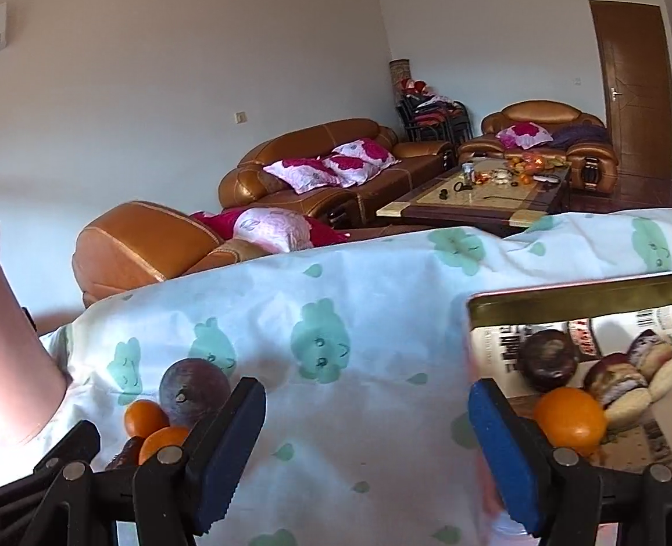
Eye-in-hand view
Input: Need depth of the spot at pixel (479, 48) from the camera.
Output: 338 cm
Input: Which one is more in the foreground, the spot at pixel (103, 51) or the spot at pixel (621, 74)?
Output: the spot at pixel (103, 51)
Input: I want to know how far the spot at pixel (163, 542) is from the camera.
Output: 5 cm
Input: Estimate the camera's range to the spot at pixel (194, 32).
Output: 215 cm
